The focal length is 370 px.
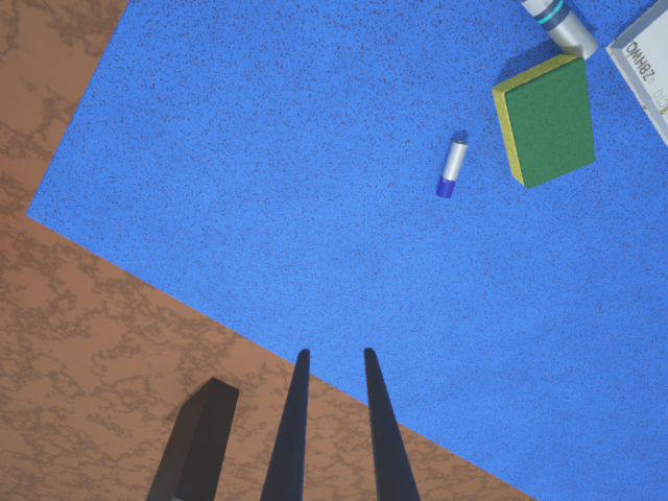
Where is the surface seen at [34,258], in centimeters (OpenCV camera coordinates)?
(-105.6, 2.8, 129.8)

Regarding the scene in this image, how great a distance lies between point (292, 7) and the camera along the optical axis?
268mm

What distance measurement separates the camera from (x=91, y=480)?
211.7 centimetres

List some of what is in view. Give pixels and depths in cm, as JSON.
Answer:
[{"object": "battery", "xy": [452, 168], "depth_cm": 32.1}, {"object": "sponge", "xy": [546, 120], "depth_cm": 28.3}]

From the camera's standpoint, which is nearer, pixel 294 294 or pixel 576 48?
pixel 576 48

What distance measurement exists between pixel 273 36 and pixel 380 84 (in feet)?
0.293

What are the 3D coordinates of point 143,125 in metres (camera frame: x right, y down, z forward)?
(-0.161, -0.106, 0.311)

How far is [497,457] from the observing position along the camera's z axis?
1.971 feet

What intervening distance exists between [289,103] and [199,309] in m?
0.251

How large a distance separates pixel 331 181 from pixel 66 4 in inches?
40.11

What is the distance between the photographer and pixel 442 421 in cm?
54.4

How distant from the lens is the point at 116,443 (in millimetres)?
1917

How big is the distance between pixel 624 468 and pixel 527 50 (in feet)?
2.340

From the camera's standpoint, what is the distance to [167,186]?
34.1 cm

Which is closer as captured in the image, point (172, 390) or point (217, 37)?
point (217, 37)

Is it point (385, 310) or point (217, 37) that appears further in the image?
point (385, 310)

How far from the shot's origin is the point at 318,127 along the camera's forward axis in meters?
0.314

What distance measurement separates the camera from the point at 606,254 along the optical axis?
388 mm
